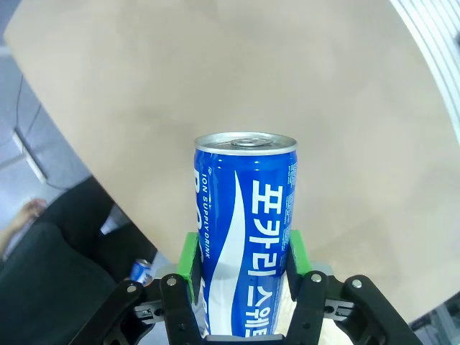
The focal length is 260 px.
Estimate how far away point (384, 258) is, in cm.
43.4
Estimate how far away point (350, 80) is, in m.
0.335
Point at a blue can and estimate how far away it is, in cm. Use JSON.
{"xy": [244, 204], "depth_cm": 10.8}
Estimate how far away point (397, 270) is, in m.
0.440
